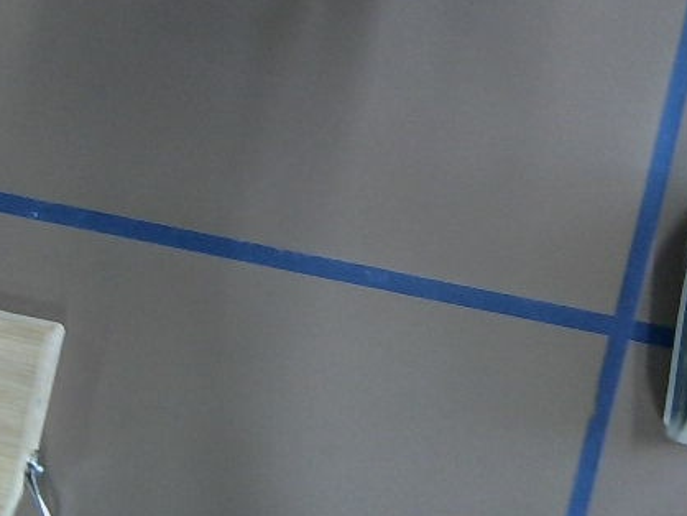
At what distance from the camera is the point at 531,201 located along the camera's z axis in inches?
14.58

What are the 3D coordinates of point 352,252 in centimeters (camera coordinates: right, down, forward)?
(0.4, -0.3, 36.7)

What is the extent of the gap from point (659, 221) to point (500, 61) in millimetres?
108

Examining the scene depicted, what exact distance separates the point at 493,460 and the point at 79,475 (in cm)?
20.1

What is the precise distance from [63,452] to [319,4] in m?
0.249

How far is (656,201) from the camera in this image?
37.4cm

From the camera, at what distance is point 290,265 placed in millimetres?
366

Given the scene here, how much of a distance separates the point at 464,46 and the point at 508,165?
0.060 metres

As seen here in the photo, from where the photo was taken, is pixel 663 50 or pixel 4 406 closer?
pixel 4 406

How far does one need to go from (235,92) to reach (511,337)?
0.178 m

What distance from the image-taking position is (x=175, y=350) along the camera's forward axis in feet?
1.199

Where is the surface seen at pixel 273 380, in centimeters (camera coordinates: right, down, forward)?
(-3.4, 5.9, 37.0)

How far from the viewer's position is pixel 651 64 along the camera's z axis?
0.368 metres

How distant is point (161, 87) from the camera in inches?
13.92

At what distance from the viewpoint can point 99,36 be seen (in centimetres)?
34.9

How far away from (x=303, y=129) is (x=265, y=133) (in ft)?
0.060

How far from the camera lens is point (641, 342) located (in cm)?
38.0

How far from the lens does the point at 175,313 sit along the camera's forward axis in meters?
0.364

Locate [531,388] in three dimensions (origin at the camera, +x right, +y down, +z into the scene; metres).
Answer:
(0.091, 0.063, 0.379)
